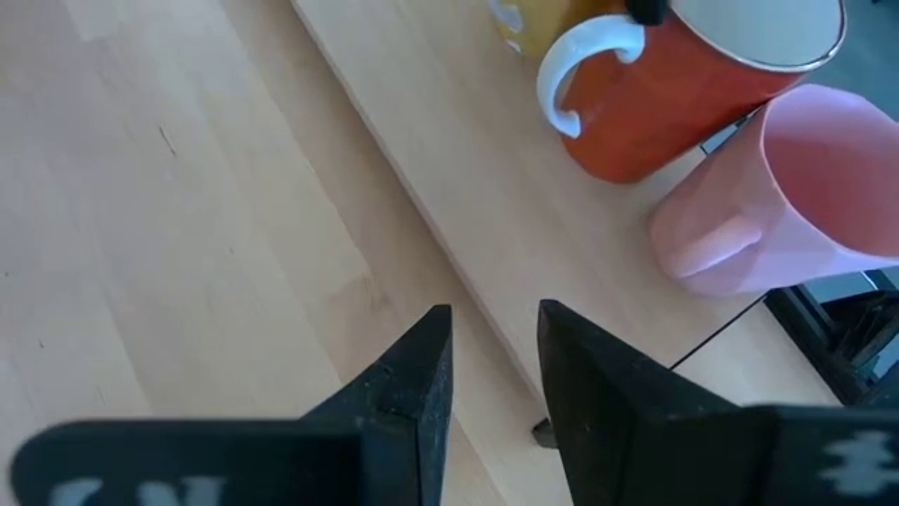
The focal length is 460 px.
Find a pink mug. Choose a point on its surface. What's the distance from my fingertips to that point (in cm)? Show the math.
Where the fingertips would meet: pixel (492, 332), depth: about 10.9 cm
Pink mug: pixel (778, 218), depth: about 19.1 cm
Ahead = object depth - fingertip depth = 19.1 - 10.9 = 8.2 cm
Right of the fingertips: about 13.0 cm
Down from the fingertips: about -3.4 cm
Total distance = sqrt(ahead^2 + right^2 + down^2) = sqrt(8.2^2 + 13.0^2 + (-3.4)^2) = 15.7 cm
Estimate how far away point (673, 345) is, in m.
0.262
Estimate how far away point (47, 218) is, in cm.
26.6
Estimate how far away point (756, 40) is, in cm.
18.9
